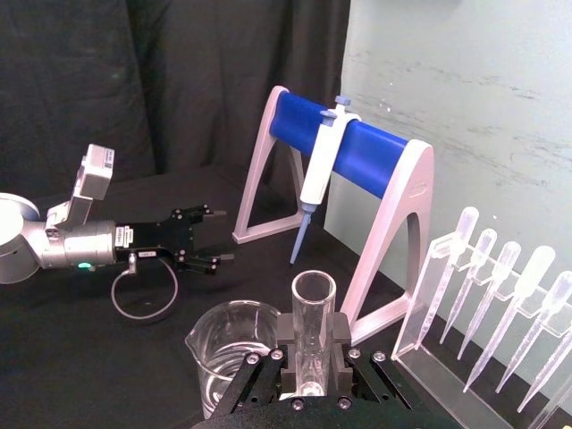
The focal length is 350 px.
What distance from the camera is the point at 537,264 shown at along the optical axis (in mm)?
291

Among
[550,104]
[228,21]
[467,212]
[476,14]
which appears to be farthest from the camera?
[228,21]

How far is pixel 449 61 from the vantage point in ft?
2.31

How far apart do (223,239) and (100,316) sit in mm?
247

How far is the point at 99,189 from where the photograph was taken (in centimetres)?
35.0

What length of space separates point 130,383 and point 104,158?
25.9cm

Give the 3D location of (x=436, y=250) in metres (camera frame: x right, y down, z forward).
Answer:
(0.156, 0.036, 0.361)

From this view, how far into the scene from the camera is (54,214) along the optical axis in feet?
1.30

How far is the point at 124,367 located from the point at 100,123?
534 millimetres

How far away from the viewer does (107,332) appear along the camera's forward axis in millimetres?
463

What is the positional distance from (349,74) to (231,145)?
1.193 feet

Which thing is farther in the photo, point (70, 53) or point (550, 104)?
point (70, 53)

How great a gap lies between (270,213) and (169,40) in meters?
0.43

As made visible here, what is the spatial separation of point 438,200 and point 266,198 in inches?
15.59

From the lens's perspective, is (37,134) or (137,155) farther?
(137,155)

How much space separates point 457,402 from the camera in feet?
1.33

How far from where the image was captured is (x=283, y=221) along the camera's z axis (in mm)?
711

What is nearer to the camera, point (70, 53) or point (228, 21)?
point (70, 53)

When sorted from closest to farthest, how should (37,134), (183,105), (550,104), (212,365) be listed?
(212,365), (550,104), (37,134), (183,105)

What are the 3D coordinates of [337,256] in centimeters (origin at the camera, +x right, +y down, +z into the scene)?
(9.5, 7.4, 64.0)

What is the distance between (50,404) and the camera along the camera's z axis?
381 millimetres

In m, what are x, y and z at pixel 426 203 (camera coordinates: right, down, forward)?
(0.163, -0.014, 0.405)

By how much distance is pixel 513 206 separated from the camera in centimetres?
67.7
